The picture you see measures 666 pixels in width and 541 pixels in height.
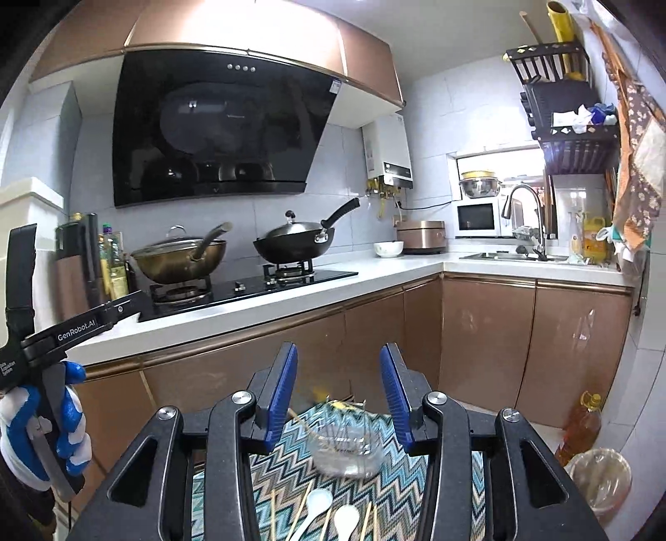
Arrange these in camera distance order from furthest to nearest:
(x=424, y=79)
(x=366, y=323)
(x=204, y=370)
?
(x=424, y=79) → (x=366, y=323) → (x=204, y=370)

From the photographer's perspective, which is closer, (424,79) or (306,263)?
(306,263)

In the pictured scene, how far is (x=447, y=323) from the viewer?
1144 millimetres

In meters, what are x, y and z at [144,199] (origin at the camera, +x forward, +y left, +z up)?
(0.750, 0.759, 0.328)

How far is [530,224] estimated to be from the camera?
1128 millimetres

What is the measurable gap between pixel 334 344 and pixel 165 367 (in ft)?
1.54

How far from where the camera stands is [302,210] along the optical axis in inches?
50.85

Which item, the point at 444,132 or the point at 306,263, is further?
the point at 444,132

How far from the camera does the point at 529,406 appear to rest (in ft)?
2.70

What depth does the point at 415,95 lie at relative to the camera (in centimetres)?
152.3

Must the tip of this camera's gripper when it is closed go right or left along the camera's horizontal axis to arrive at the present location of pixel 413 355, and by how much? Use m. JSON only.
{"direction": "right", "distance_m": 0.319}

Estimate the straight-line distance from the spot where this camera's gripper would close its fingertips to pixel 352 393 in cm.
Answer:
76.3

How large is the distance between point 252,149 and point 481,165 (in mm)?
1389

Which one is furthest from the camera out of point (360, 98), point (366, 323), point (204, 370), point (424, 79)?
point (424, 79)

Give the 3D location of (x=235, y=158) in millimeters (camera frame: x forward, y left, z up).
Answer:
(855, 401, 484)

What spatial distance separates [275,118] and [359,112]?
0.61 m

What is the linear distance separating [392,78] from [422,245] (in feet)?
3.36

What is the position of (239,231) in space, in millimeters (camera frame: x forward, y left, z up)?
(1090, 451, 238)

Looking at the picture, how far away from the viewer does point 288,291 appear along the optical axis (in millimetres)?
710

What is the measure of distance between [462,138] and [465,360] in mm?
1395

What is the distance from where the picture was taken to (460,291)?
1.07 metres

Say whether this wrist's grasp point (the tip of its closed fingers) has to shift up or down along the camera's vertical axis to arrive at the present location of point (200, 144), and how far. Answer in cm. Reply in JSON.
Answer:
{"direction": "up", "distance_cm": 51.7}

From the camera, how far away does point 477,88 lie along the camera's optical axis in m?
1.16

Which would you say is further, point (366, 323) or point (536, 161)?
point (536, 161)

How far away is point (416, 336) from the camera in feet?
3.38

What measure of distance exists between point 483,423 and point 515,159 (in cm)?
172.8

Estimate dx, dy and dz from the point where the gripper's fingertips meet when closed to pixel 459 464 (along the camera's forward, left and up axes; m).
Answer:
(-0.077, -0.032, -0.013)
